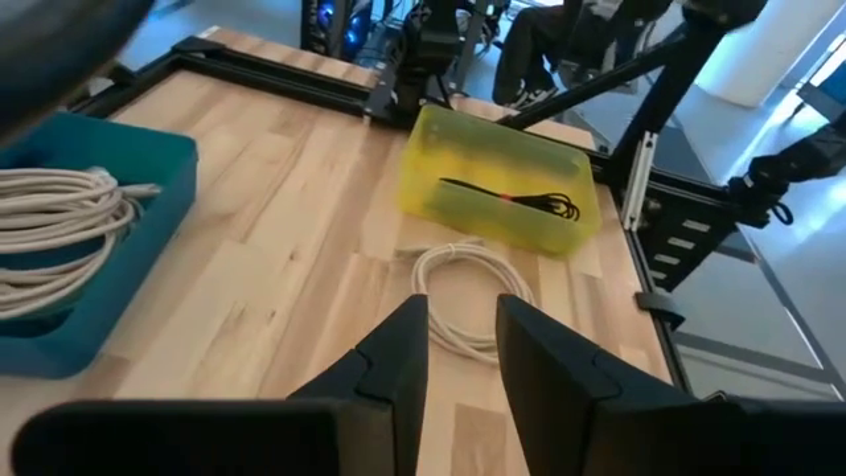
For pointing at the blue tray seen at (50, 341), the required shift in the wrist image is down.
The along-axis distance from the fingertips to the blue tray works out to 14.4 centimetres.
To grasp the blue tray, the jaws have to slide left.
